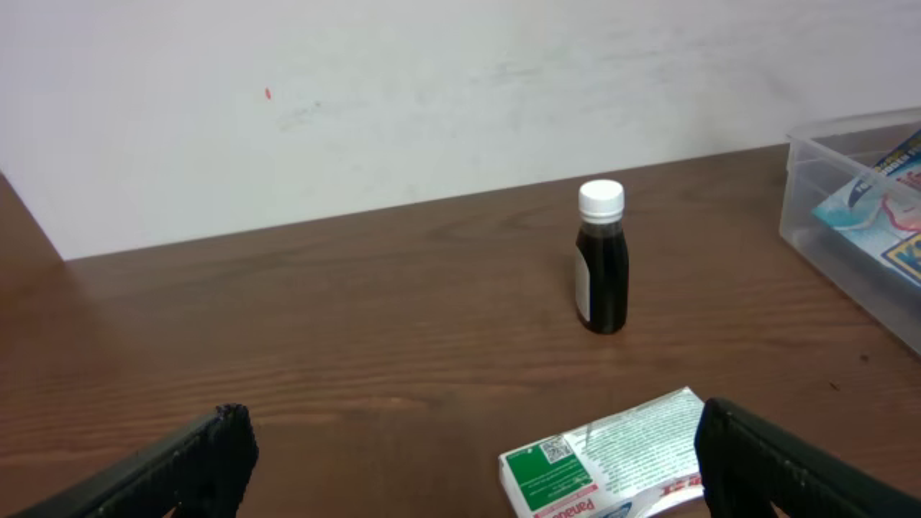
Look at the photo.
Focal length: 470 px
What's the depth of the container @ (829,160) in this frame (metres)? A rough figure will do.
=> The camera is 0.34 metres from the container @ (829,160).
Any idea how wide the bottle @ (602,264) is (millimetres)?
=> Maybe 35 millimetres.
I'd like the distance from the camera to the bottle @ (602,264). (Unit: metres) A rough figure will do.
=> Depth: 0.33 metres.
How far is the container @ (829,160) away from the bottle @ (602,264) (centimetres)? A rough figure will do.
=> Looks like 19 centimetres.
